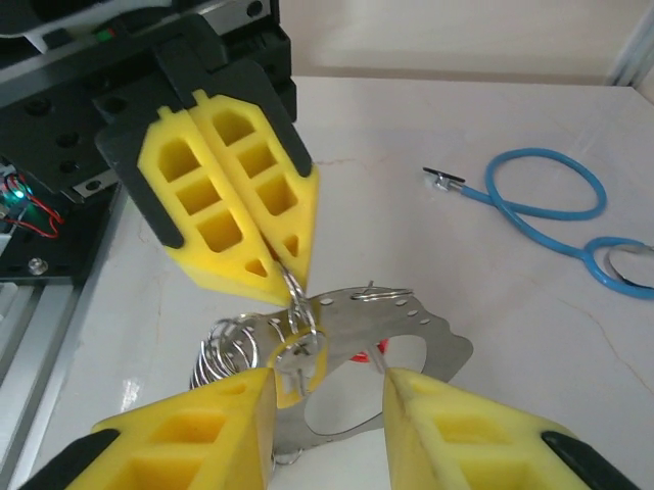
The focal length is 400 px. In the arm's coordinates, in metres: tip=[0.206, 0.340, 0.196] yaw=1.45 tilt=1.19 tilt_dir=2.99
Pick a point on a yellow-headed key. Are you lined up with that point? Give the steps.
Yellow-headed key: pixel (299, 363)
Going straight down, the gripper lands: below the image
Offset right in the image ≈ -0.006 m
Offset up in the image ≈ 0.019 m
Image right, in the arm's axes = (cos(yaw), sin(yaw)) = (cos(1.45), sin(1.45)) = (0.121, 0.993)
Image up, in the arm's axes = (-sin(yaw), cos(yaw)) = (-0.993, 0.121)
Move = offset right · image right + offset up · image up = -0.006 · (0.121, 0.993) + 0.019 · (-0.993, 0.121) = (-0.020, -0.004) m
Goal = tip + move = (0.206, 0.340) + (-0.020, -0.004) = (0.186, 0.336) m
Distance to move = √((-0.020)² + (-0.004)²) = 0.02040 m
Lined up (within 0.02 m)? 0.02040 ≥ 0.02, so no
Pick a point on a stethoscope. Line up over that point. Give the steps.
Stethoscope: pixel (551, 209)
Going straight down, the gripper lands: below the image
Offset right in the image ≈ 0.251 m
Offset up in the image ≈ 0.272 m
Image right, in the arm's axes = (cos(yaw), sin(yaw)) = (cos(1.45), sin(1.45)) = (0.121, 0.993)
Image up, in the arm's axes = (-sin(yaw), cos(yaw)) = (-0.993, 0.121)
Move = offset right · image right + offset up · image up = 0.251 · (0.121, 0.993) + 0.272 · (-0.993, 0.121) = (-0.240, 0.282) m
Goal = tip + move = (0.206, 0.340) + (-0.240, 0.282) = (-0.034, 0.622) m
Distance to move = √((-0.240)² + 0.282²) = 0.370 m
Lined up already (within 0.02 m)? 0.370 ≥ 0.02, so no
